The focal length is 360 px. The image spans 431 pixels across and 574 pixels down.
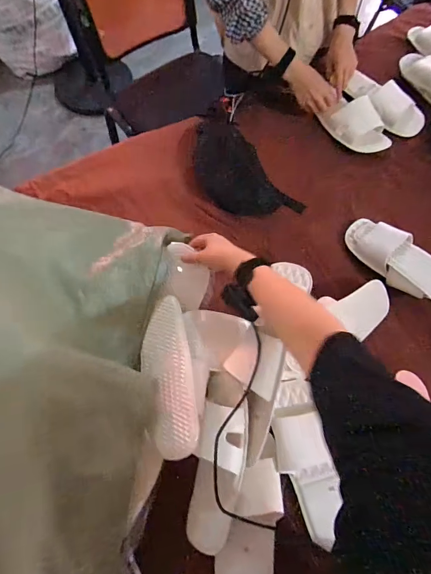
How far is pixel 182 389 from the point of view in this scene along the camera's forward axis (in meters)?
0.563

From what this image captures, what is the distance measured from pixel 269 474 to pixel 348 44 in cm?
99.3

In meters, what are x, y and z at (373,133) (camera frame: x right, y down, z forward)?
(0.392, -0.378, 0.871)

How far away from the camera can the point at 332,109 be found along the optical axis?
2.927 feet

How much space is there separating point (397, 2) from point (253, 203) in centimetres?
154.7

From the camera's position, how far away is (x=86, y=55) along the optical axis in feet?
6.268

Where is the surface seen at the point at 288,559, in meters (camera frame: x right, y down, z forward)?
(0.119, 0.440, 0.572)

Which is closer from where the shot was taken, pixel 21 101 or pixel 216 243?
pixel 216 243

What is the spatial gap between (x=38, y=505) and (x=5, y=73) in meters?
2.196

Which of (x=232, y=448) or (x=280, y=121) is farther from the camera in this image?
(x=280, y=121)

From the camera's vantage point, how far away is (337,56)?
0.909 meters

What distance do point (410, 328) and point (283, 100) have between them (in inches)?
25.35

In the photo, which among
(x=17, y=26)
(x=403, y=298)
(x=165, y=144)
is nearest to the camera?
(x=403, y=298)

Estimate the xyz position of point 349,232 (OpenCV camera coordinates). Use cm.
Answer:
(30.0, -12.0, 79.1)

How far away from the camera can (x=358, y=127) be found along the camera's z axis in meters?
0.870

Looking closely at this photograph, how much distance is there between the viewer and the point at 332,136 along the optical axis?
901mm

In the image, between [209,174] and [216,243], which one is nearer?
[216,243]

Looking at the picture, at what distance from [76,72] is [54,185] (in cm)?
145.1

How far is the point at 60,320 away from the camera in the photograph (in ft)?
1.943

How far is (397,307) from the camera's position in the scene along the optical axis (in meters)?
0.723

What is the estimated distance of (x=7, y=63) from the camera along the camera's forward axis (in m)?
1.933

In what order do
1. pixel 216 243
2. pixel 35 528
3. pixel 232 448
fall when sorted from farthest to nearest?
1. pixel 216 243
2. pixel 232 448
3. pixel 35 528

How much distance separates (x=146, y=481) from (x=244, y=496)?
0.154 m
